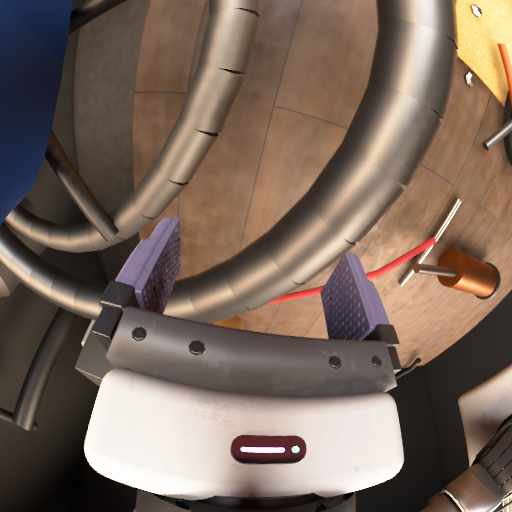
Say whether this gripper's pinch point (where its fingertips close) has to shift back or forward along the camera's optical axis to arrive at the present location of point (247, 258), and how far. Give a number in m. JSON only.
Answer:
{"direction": "forward", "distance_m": 0.090}

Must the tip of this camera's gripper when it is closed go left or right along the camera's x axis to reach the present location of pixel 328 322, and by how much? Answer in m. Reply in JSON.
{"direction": "right", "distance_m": 0.042}

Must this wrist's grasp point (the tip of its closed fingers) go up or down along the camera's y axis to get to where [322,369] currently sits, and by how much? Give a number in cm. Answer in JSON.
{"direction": "down", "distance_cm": 3.2}

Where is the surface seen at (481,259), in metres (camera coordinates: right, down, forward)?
(0.752, 0.012, 0.468)

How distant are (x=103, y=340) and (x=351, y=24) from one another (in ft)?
1.47

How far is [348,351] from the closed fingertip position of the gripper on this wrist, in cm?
7.7

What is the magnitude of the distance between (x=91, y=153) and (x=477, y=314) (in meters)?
2.28

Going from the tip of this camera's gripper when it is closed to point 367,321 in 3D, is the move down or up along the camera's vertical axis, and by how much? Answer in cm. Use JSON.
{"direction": "down", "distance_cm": 2.7}

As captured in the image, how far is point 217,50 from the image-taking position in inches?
3.80

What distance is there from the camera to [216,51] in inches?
3.82

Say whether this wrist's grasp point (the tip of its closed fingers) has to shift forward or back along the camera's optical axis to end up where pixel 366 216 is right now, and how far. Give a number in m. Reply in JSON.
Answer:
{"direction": "forward", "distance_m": 0.026}

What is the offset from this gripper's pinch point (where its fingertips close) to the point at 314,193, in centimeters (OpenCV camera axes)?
(4.7, -5.4, 4.3)

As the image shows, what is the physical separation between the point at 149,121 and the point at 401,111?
0.37m

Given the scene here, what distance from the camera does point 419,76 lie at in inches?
3.25

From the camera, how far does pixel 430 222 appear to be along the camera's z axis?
1.335 feet

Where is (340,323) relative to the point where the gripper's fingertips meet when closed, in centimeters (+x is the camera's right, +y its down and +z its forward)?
(4.4, 3.4, -2.1)

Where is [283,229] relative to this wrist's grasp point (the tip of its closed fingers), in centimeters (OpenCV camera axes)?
(2.3, -2.6, 6.5)

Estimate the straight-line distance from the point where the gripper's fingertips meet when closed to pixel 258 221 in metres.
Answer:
0.31

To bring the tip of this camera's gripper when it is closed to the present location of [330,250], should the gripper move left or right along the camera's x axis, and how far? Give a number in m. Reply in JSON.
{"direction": "right", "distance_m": 0.061}

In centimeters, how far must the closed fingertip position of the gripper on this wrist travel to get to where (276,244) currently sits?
7.1
